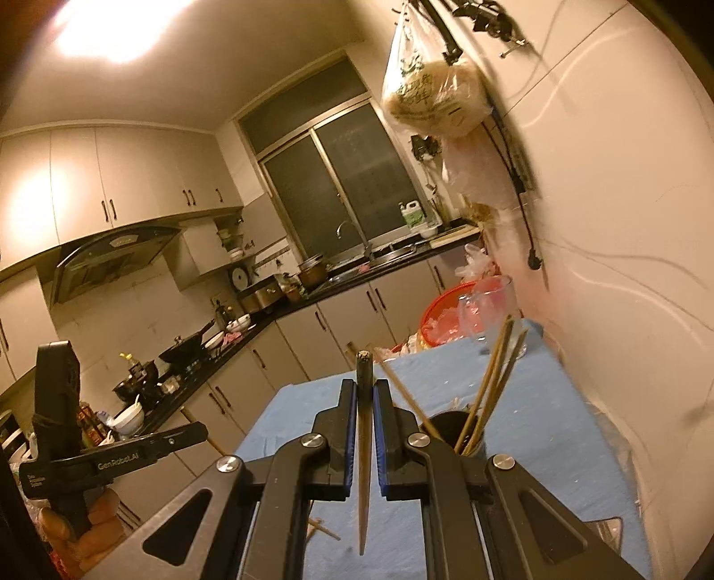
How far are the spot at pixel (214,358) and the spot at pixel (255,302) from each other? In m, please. 0.53
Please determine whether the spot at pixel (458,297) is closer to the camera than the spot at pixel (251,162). Yes.
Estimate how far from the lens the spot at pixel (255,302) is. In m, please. 1.76
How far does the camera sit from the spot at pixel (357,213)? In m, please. 2.07
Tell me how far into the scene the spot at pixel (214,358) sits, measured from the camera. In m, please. 1.35
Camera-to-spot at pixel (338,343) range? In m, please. 1.80
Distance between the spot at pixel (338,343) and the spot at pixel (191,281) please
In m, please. 1.13
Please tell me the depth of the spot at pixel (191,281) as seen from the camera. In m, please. 1.64
